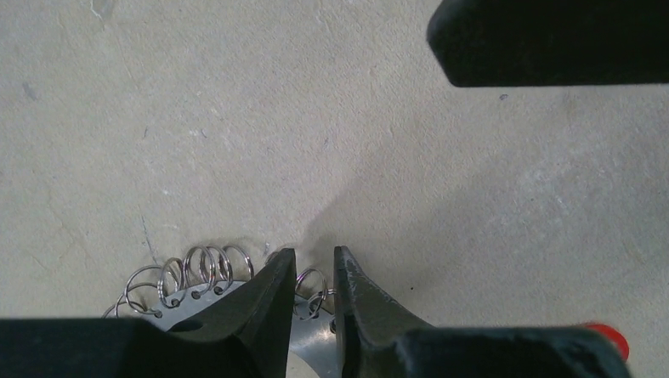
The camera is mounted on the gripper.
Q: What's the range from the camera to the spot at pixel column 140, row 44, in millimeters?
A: Approximately 160 millimeters.
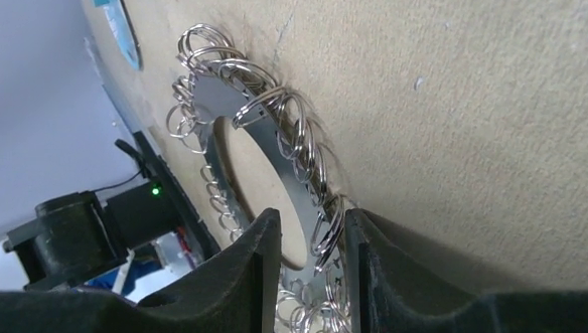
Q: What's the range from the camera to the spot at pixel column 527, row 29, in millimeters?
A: Approximately 70 millimeters.
